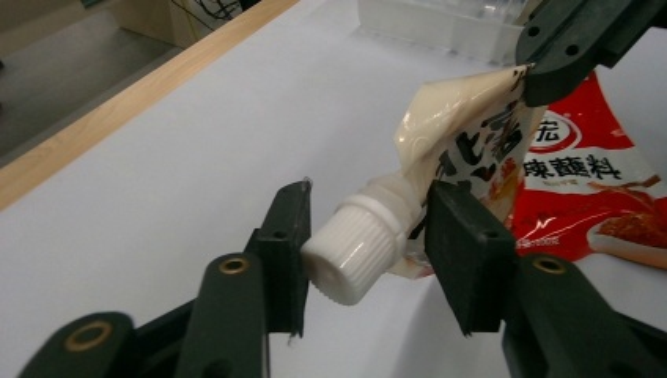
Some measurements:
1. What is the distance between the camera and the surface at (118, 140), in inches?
13.6
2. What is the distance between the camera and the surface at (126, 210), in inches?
11.5
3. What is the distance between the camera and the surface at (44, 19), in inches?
43.1
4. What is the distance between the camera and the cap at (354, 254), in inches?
3.1
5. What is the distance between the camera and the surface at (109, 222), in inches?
11.2
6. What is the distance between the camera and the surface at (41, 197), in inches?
11.9
